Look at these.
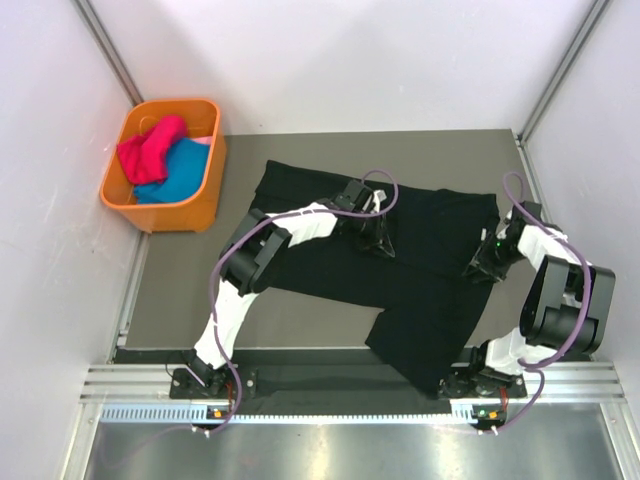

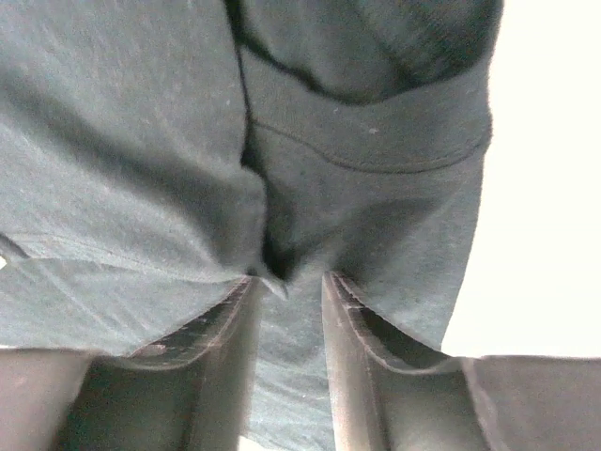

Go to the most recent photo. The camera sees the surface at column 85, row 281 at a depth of 251 millimeters.
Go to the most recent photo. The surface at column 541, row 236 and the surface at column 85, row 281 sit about 265 millimeters from each other.
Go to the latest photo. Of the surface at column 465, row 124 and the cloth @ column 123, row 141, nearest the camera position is the surface at column 465, row 124.
